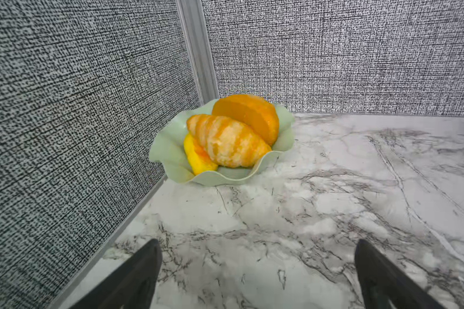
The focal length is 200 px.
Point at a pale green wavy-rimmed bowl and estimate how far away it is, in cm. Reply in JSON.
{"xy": [166, 152], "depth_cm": 26.8}
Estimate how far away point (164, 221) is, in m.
0.25
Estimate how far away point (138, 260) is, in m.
0.08
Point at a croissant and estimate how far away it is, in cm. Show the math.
Location: (234, 147)
Opposite edges: (208, 155), (241, 122)
Span in pixels = √((241 - 208)² + (155 - 122)²) = 47 px
True span ≈ 6.3 cm
Depth = focal length × true span / span in pixels = 200 × 6.3 / 47 = 26.8 cm
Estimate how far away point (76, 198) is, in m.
0.28
